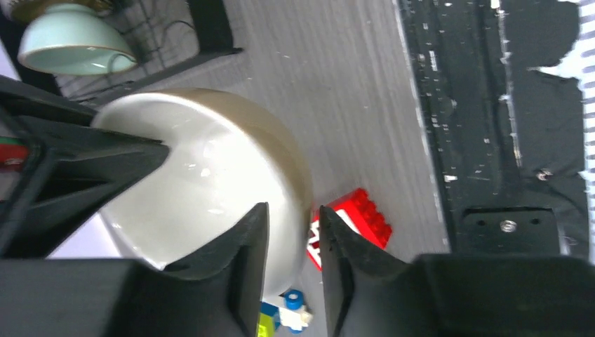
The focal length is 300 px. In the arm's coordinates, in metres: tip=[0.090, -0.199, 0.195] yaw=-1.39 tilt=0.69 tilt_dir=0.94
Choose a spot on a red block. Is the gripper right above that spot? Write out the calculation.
Red block: pixel (353, 207)
Spot straight below the gripper: (387, 126)
Gap right in the image ≈ -0.018 m
Gap up in the image ≈ -0.081 m
Image right, in the arm's axes = (cos(yaw), sin(yaw)) = (cos(-1.39), sin(-1.39)) = (0.180, -0.984)
Image up, in the arm's axes = (-sin(yaw), cos(yaw)) = (0.984, 0.180)
Move = gap right * image right + gap up * image up = -0.018 * (0.180, -0.984) + (-0.081) * (0.984, 0.180) = (-0.083, 0.003) m
Target = tip + move = (0.090, -0.199) + (-0.083, 0.003) = (0.007, -0.196) m
Distance to move = sqrt((-0.083)^2 + 0.003^2) = 0.083 m
Lined up (within 0.02 m)? 0.083 >= 0.02, so no
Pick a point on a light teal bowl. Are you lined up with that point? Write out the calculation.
Light teal bowl: pixel (71, 43)
Spot straight below the gripper: (387, 126)
Gap right in the image ≈ -0.315 m
Gap up in the image ≈ 0.076 m
Image right, in the arm's axes = (cos(yaw), sin(yaw)) = (cos(-1.39), sin(-1.39)) = (0.180, -0.984)
Image up, in the arm's axes = (-sin(yaw), cos(yaw)) = (0.984, 0.180)
Move = gap right * image right + gap up * image up = -0.315 * (0.180, -0.984) + 0.076 * (0.984, 0.180) = (0.018, 0.324) m
Target = tip + move = (0.090, -0.199) + (0.018, 0.324) = (0.108, 0.125) m
Distance to move = sqrt(0.018^2 + 0.324^2) = 0.324 m
Lined up (within 0.02 m)? 0.324 >= 0.02, so no
